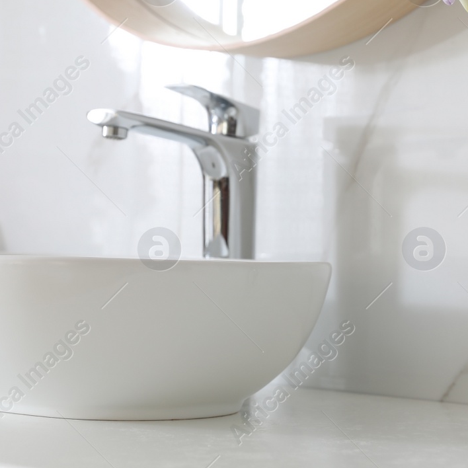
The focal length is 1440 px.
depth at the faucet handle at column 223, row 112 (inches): 54.7
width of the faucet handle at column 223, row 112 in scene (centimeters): 3.8
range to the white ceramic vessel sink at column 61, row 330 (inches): 43.9
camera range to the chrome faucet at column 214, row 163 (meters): 1.385
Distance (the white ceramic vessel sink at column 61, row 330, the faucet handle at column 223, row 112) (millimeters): 341
